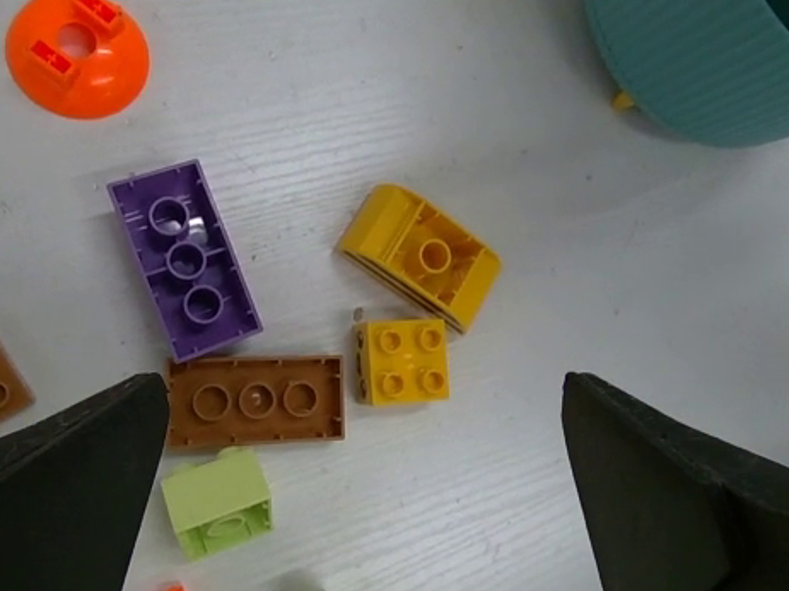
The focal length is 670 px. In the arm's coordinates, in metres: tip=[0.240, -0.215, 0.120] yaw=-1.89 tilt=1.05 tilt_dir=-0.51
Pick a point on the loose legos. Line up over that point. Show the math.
Loose legos: at (255, 403)
Going straight down, the gripper lands at: (281, 394)
Offset right in the picture ~ -0.009 m
Offset up in the picture ~ -0.003 m
Picture right, in the arm's axes = (cos(yaw), sin(yaw)) = (cos(-1.89), sin(-1.89)) = (-0.314, -0.949)
Picture up, in the arm's axes = (-sin(yaw), cos(yaw)) = (0.949, -0.314)
Move = offset right * picture right + offset up * picture up = -0.009 * (-0.314, -0.949) + (-0.003) * (0.949, -0.314) = (0.000, 0.009) m
Goal = tip + move = (0.240, -0.215) + (0.000, 0.009) = (0.240, -0.206) m
Length of the move = sqrt(0.000**2 + 0.009**2) = 0.009 m
Lined up to begin with (within 0.02 m)? 0.009 < 0.02, so yes
